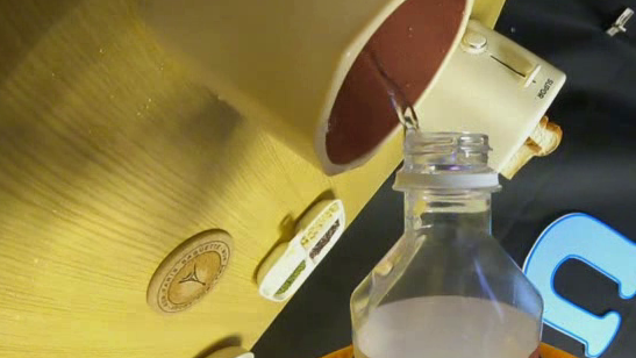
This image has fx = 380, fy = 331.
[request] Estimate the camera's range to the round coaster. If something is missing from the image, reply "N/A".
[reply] 27.6 cm
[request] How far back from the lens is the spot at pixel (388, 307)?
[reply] 10.2 cm
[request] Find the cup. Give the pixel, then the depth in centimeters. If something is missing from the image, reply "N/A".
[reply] (304, 34), 8.7 cm
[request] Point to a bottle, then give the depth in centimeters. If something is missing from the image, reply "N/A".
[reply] (445, 336), 9.0 cm
